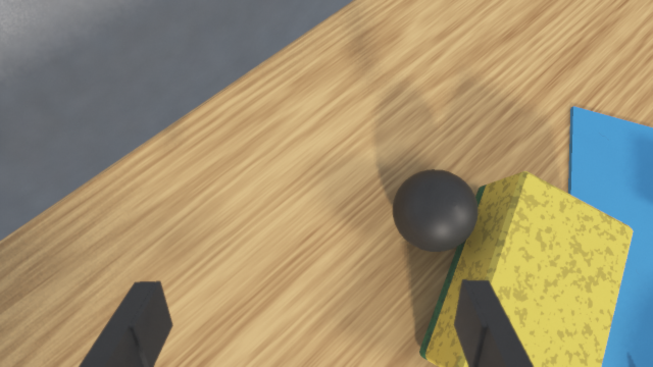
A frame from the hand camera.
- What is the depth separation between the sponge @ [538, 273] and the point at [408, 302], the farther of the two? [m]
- Around 0.028 metres
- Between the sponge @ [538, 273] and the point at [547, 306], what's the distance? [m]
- Around 0.014 metres
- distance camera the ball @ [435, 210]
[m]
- Around 0.168 metres
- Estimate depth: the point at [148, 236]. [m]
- Around 0.180 metres
